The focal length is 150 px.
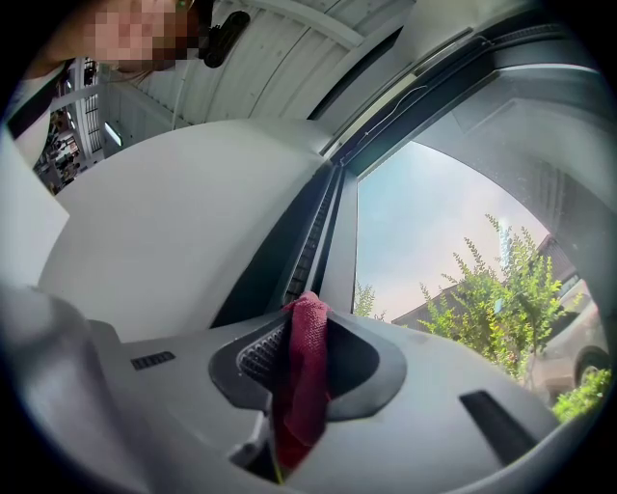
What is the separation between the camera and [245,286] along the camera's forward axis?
0.454 ft

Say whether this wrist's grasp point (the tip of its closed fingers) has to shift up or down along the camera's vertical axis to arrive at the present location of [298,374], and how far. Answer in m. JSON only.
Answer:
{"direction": "down", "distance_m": 0.036}

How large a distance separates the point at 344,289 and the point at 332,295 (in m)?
0.024

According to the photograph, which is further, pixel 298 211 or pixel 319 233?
pixel 298 211

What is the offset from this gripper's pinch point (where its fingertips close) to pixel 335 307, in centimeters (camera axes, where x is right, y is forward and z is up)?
(3.2, 3.7, -1.5)

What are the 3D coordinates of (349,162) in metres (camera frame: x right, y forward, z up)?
(0.117, 0.408, 0.247)

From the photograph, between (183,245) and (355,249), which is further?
(355,249)

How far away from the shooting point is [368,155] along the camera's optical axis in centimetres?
39.4

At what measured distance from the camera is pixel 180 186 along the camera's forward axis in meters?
0.132

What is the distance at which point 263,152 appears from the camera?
26.9 cm

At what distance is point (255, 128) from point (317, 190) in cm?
23.1

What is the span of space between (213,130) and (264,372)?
13.77 inches

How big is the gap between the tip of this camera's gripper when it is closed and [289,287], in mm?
29

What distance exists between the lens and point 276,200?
229 mm

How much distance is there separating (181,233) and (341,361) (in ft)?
0.582

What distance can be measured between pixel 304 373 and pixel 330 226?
174mm

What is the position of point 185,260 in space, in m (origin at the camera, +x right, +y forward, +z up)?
(-0.119, 0.112, -0.018)

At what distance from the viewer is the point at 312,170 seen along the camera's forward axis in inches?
14.79

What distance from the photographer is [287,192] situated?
0.258 meters

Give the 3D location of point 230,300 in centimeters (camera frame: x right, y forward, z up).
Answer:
(-7.7, 12.3, -5.6)

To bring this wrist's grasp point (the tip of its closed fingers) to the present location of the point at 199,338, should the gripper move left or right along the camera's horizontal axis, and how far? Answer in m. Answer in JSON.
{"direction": "left", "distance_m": 0.042}

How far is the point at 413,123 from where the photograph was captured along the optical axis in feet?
0.960

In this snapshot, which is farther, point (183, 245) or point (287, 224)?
point (287, 224)

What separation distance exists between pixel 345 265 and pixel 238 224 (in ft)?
0.479

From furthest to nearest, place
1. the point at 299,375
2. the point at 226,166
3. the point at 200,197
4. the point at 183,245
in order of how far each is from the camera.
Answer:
the point at 226,166
the point at 200,197
the point at 183,245
the point at 299,375

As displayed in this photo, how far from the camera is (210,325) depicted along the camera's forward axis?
101 mm

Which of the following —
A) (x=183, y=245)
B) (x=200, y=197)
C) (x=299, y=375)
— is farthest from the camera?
(x=200, y=197)
